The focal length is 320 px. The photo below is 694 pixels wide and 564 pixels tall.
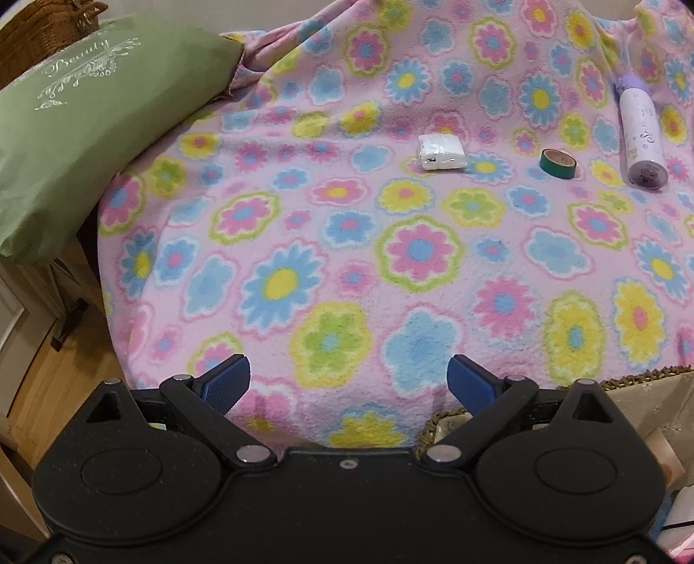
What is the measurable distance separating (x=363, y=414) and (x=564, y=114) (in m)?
0.449

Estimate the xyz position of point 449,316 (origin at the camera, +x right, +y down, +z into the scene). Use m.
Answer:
(0.062, 0.021, 0.195)

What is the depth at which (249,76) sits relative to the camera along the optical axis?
422 millimetres

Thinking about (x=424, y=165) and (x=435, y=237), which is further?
(x=424, y=165)

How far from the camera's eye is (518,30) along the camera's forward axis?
29.4cm

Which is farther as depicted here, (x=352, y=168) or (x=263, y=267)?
(x=352, y=168)

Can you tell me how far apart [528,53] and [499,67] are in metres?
0.053

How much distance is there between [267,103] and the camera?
1.406 feet

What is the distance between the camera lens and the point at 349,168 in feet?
1.159

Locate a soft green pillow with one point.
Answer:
(74, 130)

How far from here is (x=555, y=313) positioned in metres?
0.175

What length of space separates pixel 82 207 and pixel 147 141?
0.117 m

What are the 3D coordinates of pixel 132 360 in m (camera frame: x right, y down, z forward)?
(-0.181, 0.065, 0.219)

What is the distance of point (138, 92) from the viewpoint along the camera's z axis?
0.267m

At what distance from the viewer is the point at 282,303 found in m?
0.224

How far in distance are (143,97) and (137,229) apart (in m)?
0.159

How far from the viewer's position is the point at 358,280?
0.227m

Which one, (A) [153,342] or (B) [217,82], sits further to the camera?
(B) [217,82]
